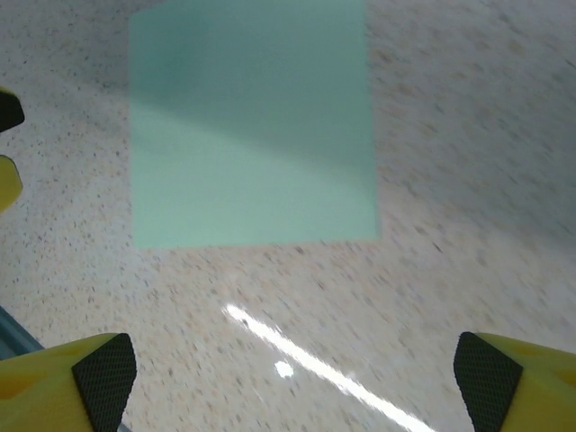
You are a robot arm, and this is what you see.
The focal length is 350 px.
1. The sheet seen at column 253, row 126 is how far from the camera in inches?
9.2 in
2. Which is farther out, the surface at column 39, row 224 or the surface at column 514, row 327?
the surface at column 39, row 224
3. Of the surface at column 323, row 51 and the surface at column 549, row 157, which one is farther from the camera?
the surface at column 323, row 51
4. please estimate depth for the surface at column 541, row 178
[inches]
6.5 in
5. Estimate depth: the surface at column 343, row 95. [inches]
8.2 in
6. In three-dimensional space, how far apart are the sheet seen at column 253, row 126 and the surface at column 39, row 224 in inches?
9.5 in
